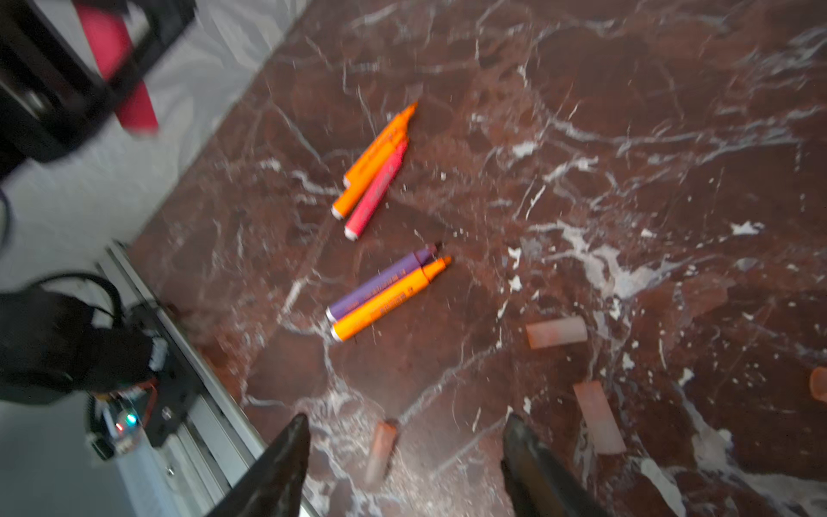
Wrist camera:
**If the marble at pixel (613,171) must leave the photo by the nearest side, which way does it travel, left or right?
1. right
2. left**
1

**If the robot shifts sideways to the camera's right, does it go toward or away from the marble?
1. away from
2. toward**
2

